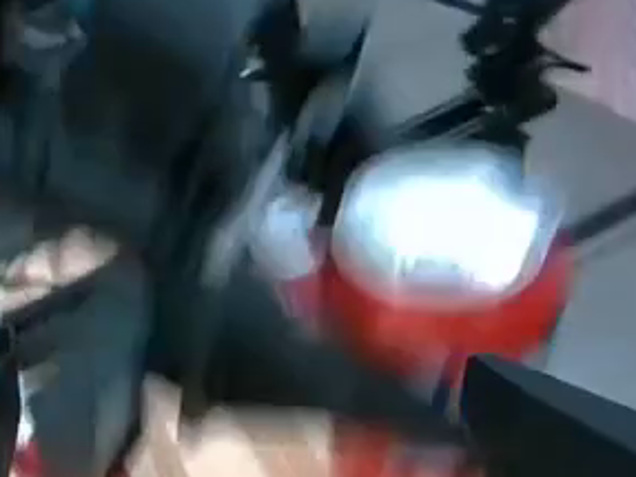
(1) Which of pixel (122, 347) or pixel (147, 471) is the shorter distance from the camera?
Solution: Pixel (122, 347) is the nearer one.
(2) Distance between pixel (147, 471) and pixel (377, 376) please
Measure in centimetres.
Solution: 40.9 cm
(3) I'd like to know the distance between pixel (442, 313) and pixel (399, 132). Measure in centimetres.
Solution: Around 8.6 cm, point to point.
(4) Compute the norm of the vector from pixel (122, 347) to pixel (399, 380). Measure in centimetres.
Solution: Roughly 7.1 cm.
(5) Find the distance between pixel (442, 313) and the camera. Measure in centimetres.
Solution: Approximately 18.7 cm.
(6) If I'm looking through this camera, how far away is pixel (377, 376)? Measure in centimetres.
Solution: Estimated at 18.9 cm.
